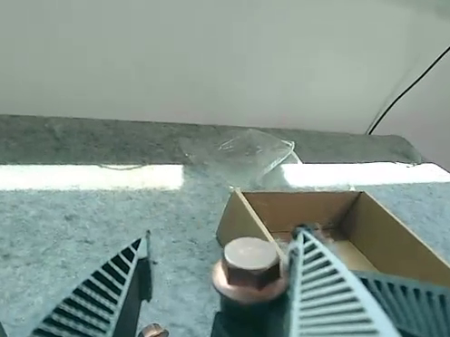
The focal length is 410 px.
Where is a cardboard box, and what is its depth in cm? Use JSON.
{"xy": [372, 241], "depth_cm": 38.4}
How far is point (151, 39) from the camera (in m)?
0.461
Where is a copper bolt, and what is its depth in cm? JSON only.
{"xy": [152, 336], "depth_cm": 24.6}
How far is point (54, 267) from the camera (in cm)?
28.9
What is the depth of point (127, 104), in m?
0.500
